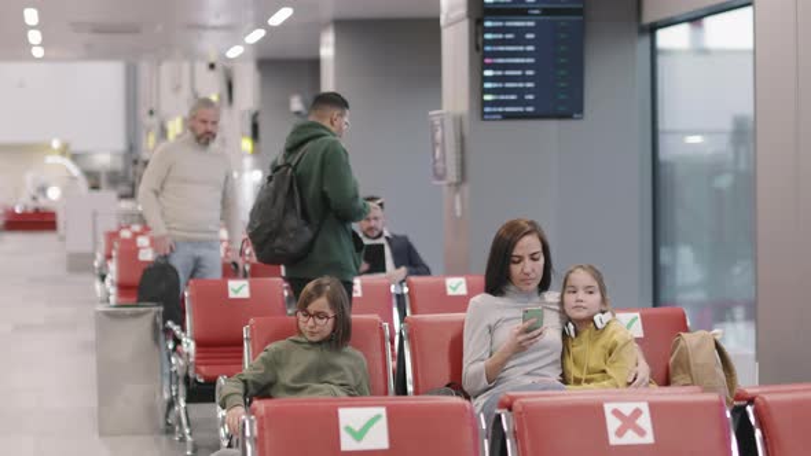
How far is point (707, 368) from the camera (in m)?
5.678
